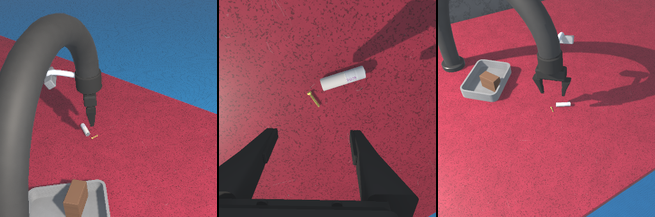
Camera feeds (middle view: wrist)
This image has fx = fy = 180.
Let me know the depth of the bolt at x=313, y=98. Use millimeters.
217 mm
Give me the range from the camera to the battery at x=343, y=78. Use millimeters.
196 mm
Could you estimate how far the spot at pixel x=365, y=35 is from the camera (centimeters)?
18.9 cm
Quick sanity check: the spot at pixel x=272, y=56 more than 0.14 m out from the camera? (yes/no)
yes
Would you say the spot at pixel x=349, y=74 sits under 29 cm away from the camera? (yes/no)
yes
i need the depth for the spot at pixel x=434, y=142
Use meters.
0.265 m
